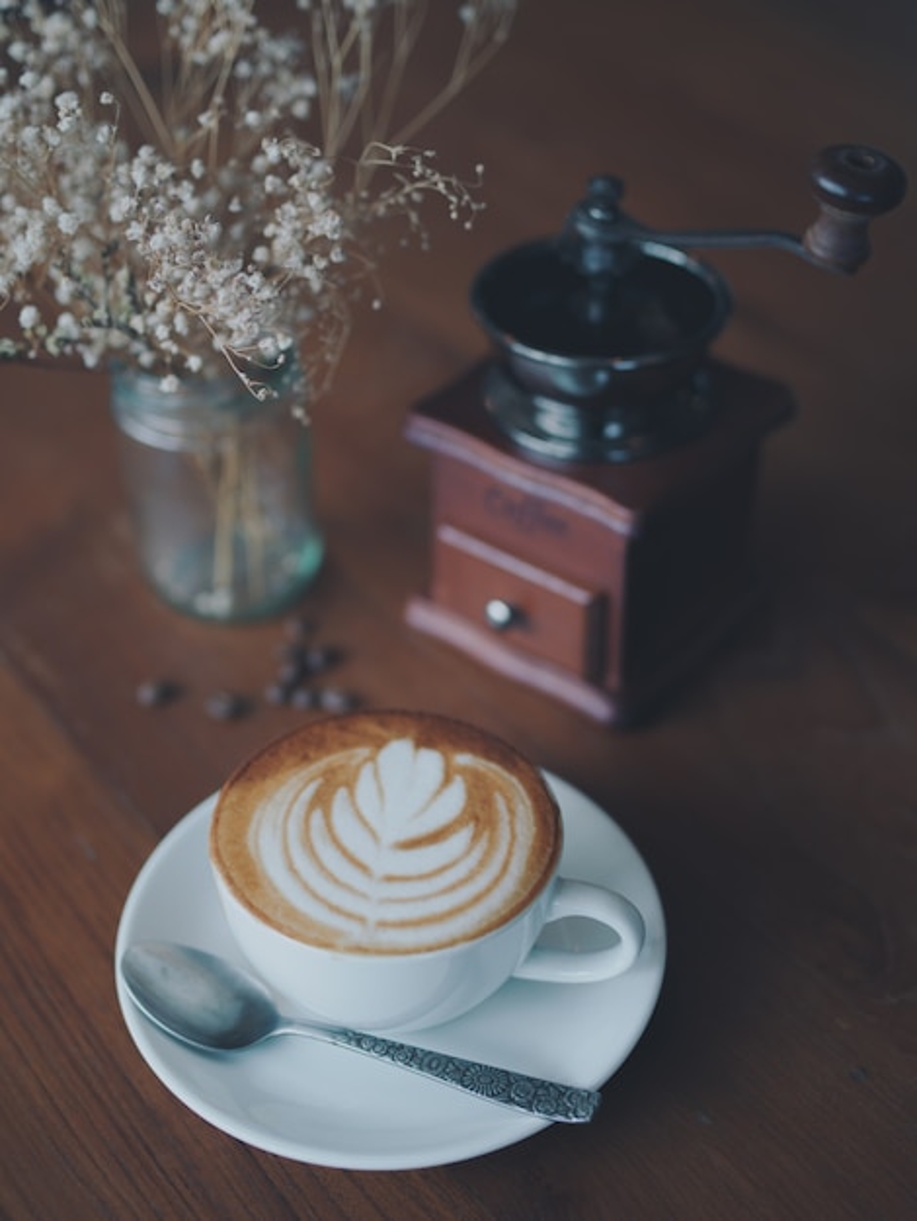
Wider than 340 mm? I mean the white saucer. True or false?
false
Wider than 100 mm? I mean the glass jar. True or false?
false
Wider than 200 mm? I mean the white coffee cup. True or false?
false
Wider than 210 mm? I mean the coffee grinder. True or false?
false
Please tell me how long the coffee grinder is. I need it in millimeters. Tell me briefly.
Probably 203 mm.
Determine the distance from the glass jar seen at (219, 490) to the white coffee cup seen at (406, 915). I need it in millimeters. Tell me briefly.
That's roughly 242 mm.
the depth at the glass jar? I need it in millimeters. Tell me briefly.
It's roughly 829 mm from the lens.
